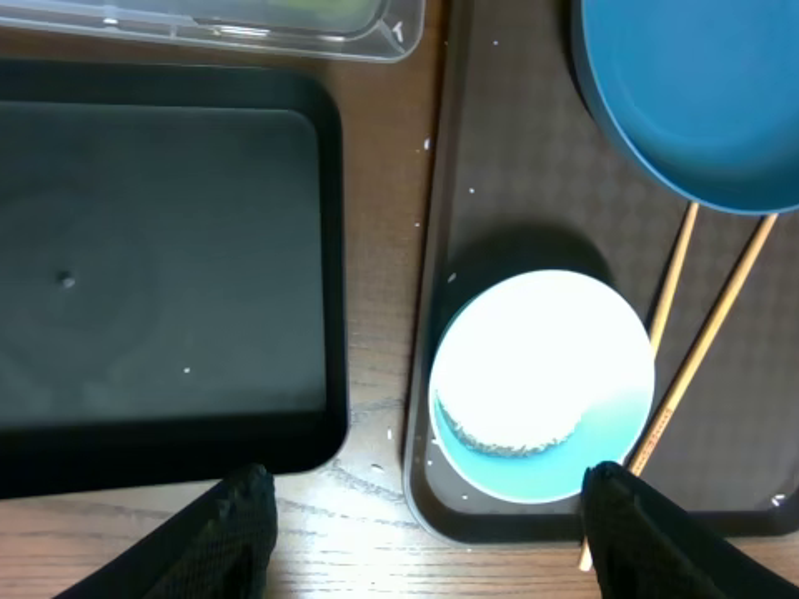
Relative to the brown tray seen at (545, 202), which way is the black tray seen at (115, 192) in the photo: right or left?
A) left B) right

A) left

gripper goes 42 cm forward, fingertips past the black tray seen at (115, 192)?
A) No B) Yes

B) Yes

